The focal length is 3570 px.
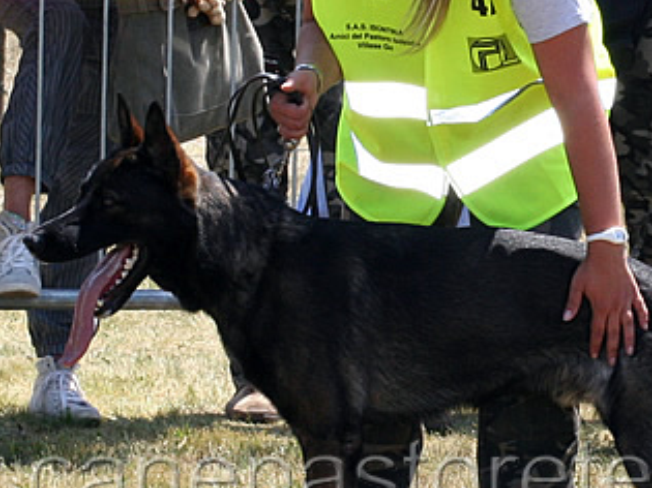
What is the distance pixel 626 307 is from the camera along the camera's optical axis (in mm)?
7342

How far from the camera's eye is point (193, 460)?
1050 centimetres

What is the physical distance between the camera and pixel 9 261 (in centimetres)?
1077

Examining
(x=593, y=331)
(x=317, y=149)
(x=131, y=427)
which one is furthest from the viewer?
(x=131, y=427)

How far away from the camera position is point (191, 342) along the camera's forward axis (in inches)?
530

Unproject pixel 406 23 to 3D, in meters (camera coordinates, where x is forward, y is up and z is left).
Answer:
(7.62, 0.47, -0.17)

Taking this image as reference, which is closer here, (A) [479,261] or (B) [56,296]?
(A) [479,261]

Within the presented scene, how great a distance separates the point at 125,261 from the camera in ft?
26.1

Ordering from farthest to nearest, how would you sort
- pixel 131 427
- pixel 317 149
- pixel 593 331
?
pixel 131 427 → pixel 317 149 → pixel 593 331

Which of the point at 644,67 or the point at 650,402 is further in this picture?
the point at 644,67

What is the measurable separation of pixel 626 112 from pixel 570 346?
13.3 feet

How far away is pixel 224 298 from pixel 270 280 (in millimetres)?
112

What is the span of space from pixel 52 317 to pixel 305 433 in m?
4.02

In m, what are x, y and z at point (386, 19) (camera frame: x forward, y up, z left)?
(7.72, 0.49, -0.13)

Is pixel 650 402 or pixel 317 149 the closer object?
pixel 650 402

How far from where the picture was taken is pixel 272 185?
914 centimetres

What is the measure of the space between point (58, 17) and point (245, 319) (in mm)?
3730

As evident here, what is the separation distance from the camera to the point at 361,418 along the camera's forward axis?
7731 mm

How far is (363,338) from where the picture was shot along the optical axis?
303 inches

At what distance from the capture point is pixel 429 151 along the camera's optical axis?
8.00 meters

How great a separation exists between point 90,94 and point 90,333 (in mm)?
3605

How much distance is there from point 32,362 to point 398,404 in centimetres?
508

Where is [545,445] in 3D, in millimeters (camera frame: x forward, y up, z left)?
(7995, -452, -492)
